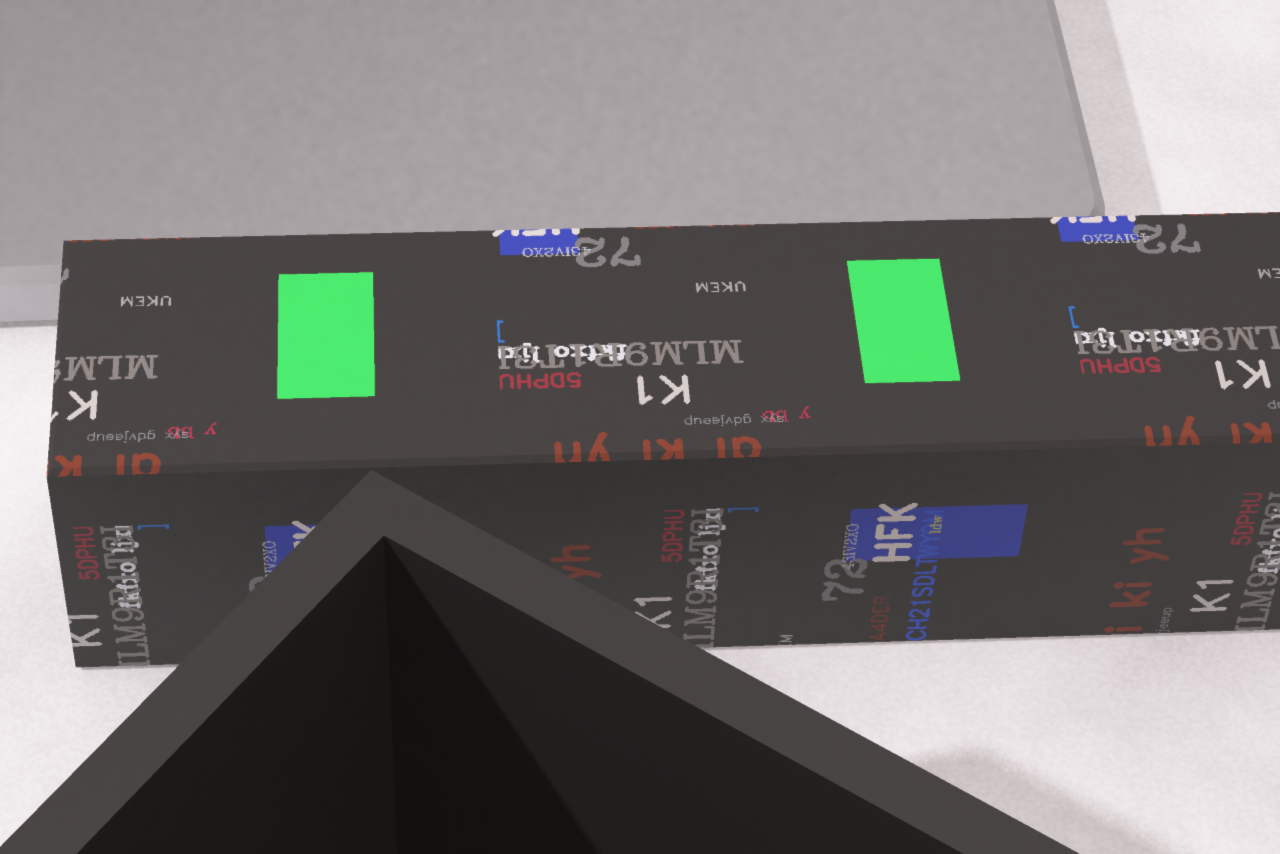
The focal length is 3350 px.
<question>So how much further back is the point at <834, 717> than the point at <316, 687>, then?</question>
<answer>7.5 centimetres.</answer>
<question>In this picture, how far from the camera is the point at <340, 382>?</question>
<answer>45.9 centimetres.</answer>
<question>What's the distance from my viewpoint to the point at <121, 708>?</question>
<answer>47.3 centimetres.</answer>
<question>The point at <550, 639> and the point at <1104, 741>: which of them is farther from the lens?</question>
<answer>The point at <1104, 741>.</answer>
